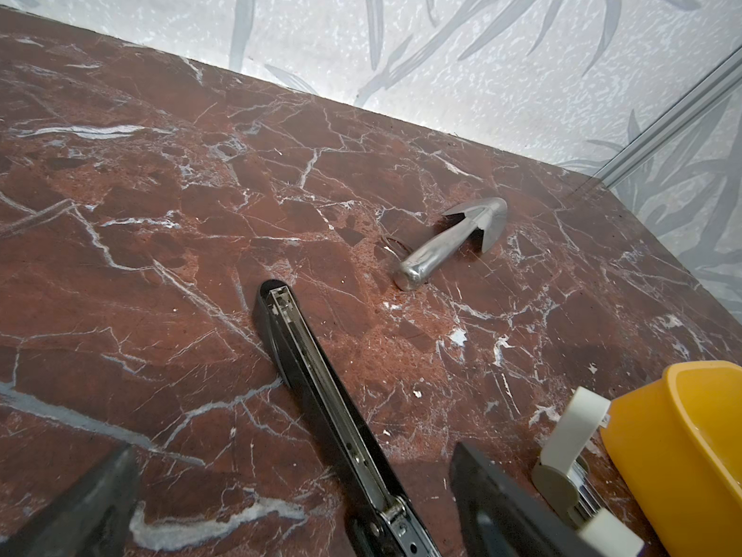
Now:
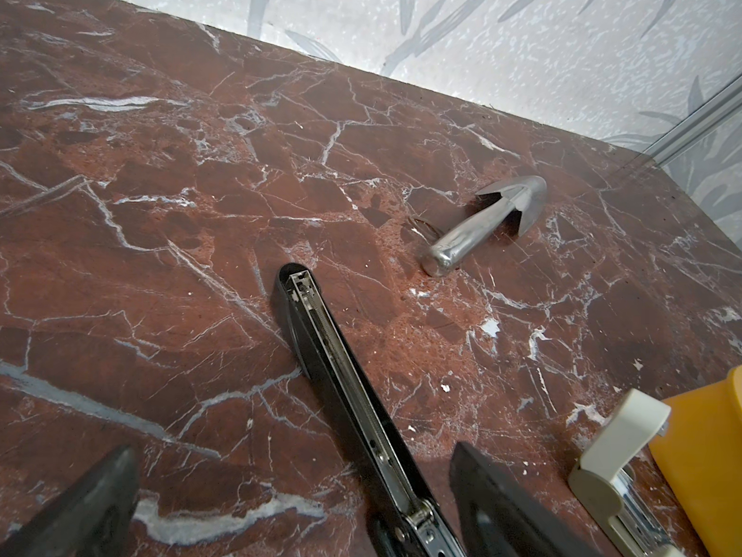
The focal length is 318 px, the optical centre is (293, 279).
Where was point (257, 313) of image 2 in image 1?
[240, 327]
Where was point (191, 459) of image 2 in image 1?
[176, 467]
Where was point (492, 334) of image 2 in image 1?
[459, 343]
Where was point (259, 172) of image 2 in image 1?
[241, 195]
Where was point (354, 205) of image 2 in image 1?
[331, 225]
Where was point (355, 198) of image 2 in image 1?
[332, 219]
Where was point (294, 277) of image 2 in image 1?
[273, 293]
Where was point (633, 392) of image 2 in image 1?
[579, 389]
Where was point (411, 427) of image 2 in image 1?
[386, 432]
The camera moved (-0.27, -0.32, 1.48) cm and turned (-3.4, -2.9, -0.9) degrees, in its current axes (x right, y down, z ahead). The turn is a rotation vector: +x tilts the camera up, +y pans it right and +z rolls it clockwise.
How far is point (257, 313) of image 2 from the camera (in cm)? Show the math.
Same point in image 1: (240, 327)
Lens distortion: small
Without the rotation = (240, 327) rotated by (3.4, 2.9, 0.9) degrees = (256, 307)
Shift in y = 307 − 313 = -6 px, too small to triangulate
Estimated depth ≈ 21.2 cm
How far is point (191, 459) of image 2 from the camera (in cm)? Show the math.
Same point in image 1: (176, 467)
Lens distortion: small, but non-square pixels can throw off triangulation
Estimated depth ≈ 16.0 cm
